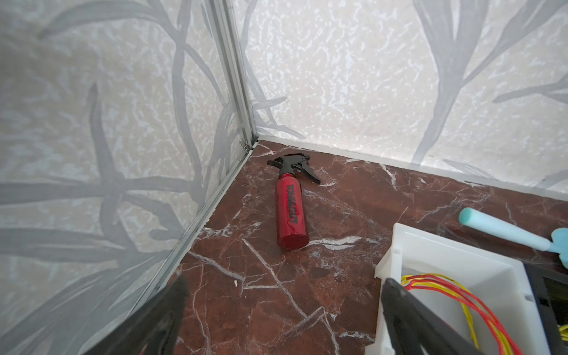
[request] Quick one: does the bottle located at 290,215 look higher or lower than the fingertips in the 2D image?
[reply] The bottle located at 290,215 is higher in the 2D image.
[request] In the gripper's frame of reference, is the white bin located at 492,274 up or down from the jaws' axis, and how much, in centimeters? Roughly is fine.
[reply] Shift 9 centimeters down.
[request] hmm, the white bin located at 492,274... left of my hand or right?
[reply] It's right for the white bin located at 492,274.
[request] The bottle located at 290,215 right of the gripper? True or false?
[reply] True.
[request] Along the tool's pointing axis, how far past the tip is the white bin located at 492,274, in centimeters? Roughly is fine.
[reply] 8 centimeters forward.
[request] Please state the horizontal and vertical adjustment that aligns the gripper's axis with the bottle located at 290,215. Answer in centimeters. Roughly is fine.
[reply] Move the gripper 1 centimeter right and 9 centimeters down.
